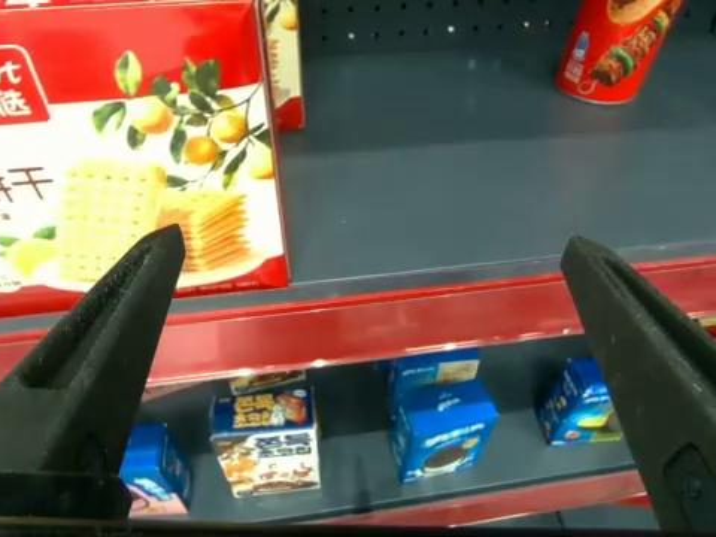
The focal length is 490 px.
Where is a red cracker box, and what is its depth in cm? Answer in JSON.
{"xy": [63, 117], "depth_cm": 18.0}
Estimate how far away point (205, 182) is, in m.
0.205
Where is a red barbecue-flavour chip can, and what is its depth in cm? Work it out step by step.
Position in the image: (621, 29)
Endpoints: (573, 30), (654, 57)
Apparent size = √((654 − 573)² + (57 − 30)²) = 85 px
Physical size ≈ 6.5 cm
Distance from the camera = focal length × physical size / apparent size = 490 × 6.5 / 85 = 37.5 cm
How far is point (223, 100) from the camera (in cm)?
18.5
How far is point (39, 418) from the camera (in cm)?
7.3
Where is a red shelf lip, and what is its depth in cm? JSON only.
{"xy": [366, 327], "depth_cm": 27.6}
